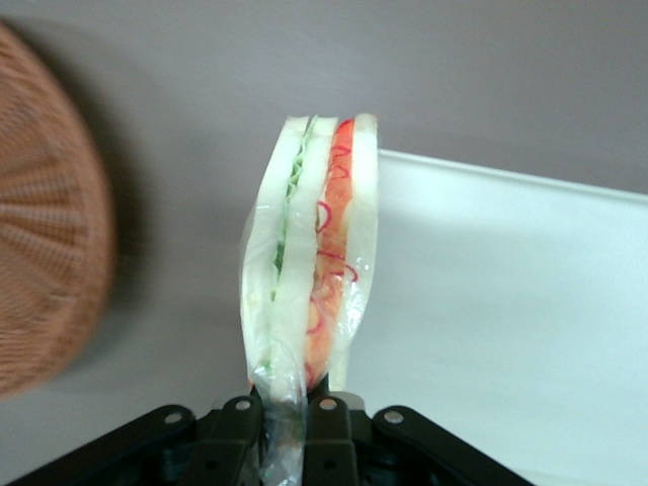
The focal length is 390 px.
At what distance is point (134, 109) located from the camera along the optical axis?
0.283m

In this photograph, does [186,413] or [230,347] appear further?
[230,347]

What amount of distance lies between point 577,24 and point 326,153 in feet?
0.691

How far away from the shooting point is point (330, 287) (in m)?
0.144

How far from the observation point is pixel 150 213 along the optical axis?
301 mm

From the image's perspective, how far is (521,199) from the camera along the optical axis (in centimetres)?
28.5

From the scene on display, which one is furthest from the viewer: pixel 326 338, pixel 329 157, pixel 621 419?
pixel 621 419

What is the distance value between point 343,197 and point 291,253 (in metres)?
0.033

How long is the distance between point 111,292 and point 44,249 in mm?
58

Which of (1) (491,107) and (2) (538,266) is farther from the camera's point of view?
(2) (538,266)

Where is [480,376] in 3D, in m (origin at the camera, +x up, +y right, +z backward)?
(-0.105, 0.126, -0.321)

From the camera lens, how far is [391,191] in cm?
28.8

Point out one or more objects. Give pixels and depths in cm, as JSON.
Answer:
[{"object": "sandwich", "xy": [309, 274], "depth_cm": 14.5}, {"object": "cream tray", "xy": [506, 305], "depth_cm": 30.5}]

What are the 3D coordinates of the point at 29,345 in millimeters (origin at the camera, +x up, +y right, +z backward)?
(-75, -227, -299)

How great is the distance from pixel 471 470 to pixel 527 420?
291mm

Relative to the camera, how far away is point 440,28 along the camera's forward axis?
0.262 meters

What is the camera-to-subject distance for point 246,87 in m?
0.277

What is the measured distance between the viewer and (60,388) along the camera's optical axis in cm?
34.5
